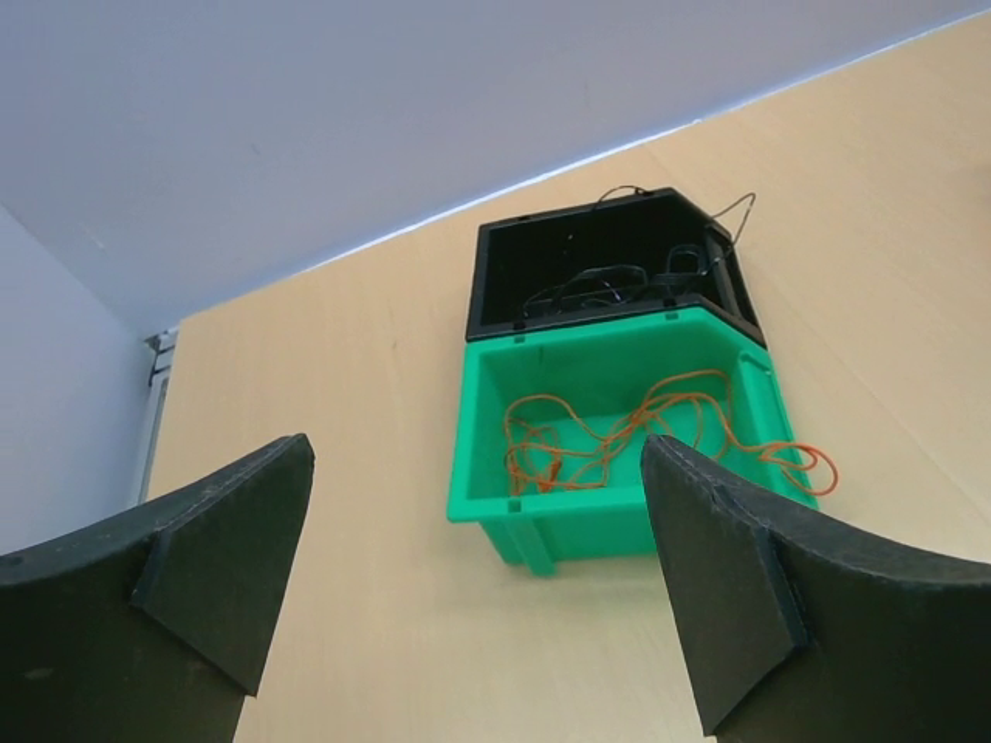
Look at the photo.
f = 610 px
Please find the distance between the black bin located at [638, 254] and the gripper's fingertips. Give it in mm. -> Roughly 346 mm.
